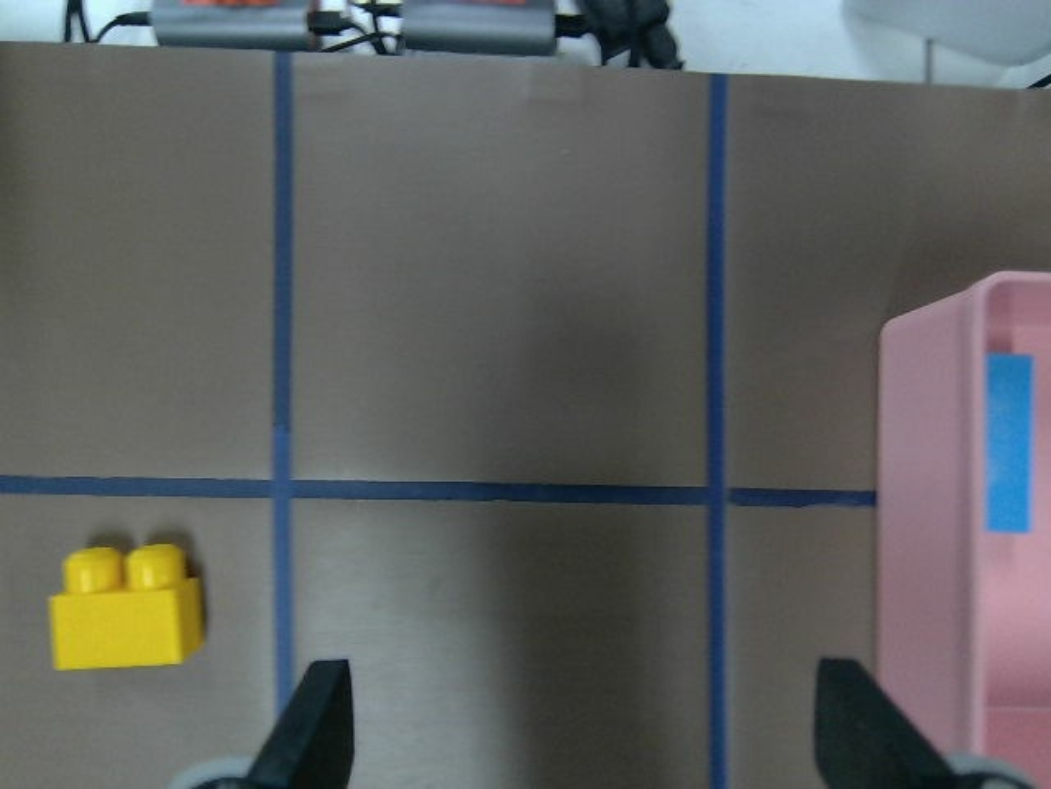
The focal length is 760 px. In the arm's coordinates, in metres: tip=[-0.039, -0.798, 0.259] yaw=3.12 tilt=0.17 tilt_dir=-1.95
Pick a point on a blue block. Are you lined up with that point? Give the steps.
Blue block: at (1009, 418)
Spot straight below the gripper: (529, 523)
Error right in the image ≈ 0.250 m
Error up in the image ≈ 0.053 m
Image right, in the arm's axes = (cos(yaw), sin(yaw)) = (cos(3.12), sin(3.12)) = (-1.000, 0.022)
Image up, in the arm's axes = (-sin(yaw), cos(yaw)) = (-0.022, -1.000)
Move = error right × image right + error up × image up = 0.250 × (-1.000, 0.022) + 0.053 × (-0.022, -1.000) = (-0.251, -0.048) m
Target = tip + move = (-0.039, -0.798) + (-0.251, -0.048) = (-0.290, -0.846) m
Length of the move = √((-0.251)² + (-0.048)²) = 0.256 m
Lined up (within 0.02 m)? 0.256 ≥ 0.02, so no
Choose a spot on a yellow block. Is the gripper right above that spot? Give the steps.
Yellow block: at (110, 623)
Spot straight below the gripper: (529, 523)
Error right in the image ≈ -0.212 m
Error up in the image ≈ -0.043 m
Image right, in the arm's axes = (cos(yaw), sin(yaw)) = (cos(3.12), sin(3.12)) = (-1.000, 0.022)
Image up, in the arm's axes = (-sin(yaw), cos(yaw)) = (-0.022, -1.000)
Move = error right × image right + error up × image up = -0.212 × (-1.000, 0.022) + (-0.043) × (-0.022, -1.000) = (0.213, 0.038) m
Target = tip + move = (-0.039, -0.798) + (0.213, 0.038) = (0.174, -0.760) m
Length of the move = √(0.213² + 0.038²) = 0.216 m
Lined up (within 0.02 m)? 0.216 ≥ 0.02, so no
